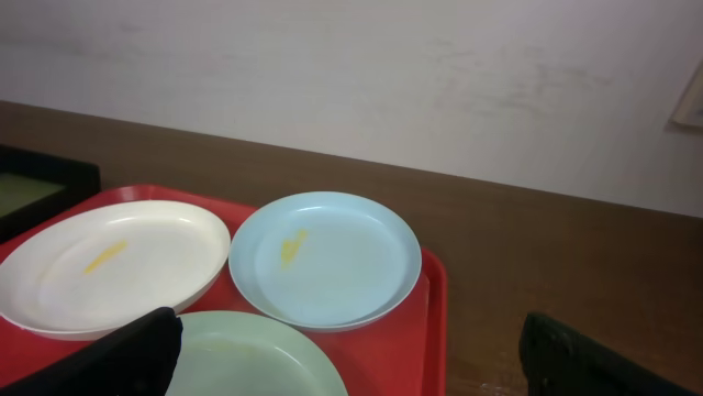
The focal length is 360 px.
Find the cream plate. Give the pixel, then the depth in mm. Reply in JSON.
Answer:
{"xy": [104, 264], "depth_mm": 337}

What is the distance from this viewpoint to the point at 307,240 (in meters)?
0.39

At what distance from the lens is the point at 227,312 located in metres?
0.28

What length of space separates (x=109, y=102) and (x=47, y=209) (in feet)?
1.34

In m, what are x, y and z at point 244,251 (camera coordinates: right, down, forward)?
(-0.102, 0.054, 0.351)

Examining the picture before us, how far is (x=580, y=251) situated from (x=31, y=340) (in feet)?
1.81

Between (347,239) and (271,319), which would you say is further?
(347,239)

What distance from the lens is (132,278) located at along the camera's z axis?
32.5 cm

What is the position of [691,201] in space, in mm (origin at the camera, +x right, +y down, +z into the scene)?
(520, 8, 535)

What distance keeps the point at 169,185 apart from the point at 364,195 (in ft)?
0.89

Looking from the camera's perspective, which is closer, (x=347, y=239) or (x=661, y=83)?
(x=347, y=239)

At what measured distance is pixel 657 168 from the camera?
0.53 m

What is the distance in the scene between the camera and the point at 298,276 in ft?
1.13

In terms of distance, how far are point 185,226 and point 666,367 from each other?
0.47 m

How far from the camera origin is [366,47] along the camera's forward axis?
0.55 metres

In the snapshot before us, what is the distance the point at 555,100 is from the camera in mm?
517

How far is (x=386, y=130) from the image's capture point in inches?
23.58

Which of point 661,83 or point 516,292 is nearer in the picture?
point 516,292
